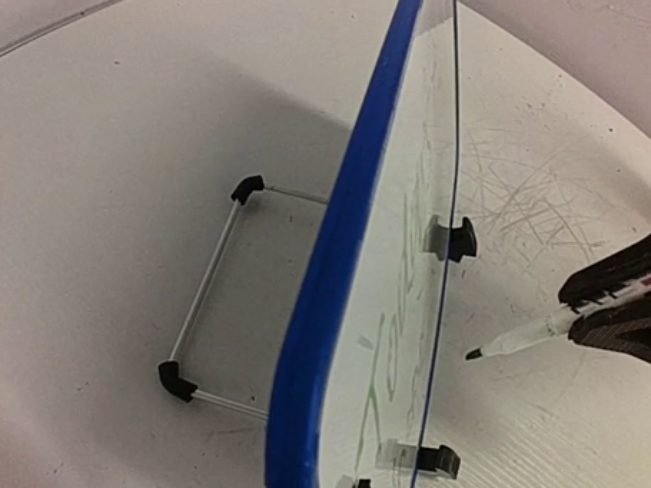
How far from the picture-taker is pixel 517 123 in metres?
0.481

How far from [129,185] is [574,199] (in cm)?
39.6

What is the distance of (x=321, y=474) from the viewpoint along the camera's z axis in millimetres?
62

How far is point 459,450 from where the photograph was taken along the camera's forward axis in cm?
27.0

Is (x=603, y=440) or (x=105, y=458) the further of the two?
(x=603, y=440)

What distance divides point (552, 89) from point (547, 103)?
46 mm

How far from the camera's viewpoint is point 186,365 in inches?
10.41

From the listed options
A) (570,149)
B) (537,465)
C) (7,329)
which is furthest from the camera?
(570,149)

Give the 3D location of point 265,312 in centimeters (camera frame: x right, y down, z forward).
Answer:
(-3.7, 4.2, 29.5)

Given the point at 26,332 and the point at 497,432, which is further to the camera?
the point at 497,432

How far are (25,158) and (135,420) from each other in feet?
0.711

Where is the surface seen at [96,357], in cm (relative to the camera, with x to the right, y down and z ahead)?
(-13.1, 6.3, 25.3)

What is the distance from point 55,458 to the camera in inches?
8.46

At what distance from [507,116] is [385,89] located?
44.9 centimetres

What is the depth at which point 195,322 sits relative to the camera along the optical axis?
0.281 m

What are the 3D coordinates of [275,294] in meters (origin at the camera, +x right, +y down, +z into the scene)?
(-0.031, 0.031, 0.304)

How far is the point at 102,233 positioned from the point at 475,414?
26.8 cm

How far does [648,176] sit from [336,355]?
1.967 feet

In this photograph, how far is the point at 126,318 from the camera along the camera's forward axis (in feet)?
0.888

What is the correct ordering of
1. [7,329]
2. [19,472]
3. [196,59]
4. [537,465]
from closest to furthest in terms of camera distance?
1. [19,472]
2. [7,329]
3. [537,465]
4. [196,59]

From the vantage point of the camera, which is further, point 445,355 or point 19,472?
point 445,355

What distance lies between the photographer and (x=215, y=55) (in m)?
0.429

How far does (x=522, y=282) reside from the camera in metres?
0.357
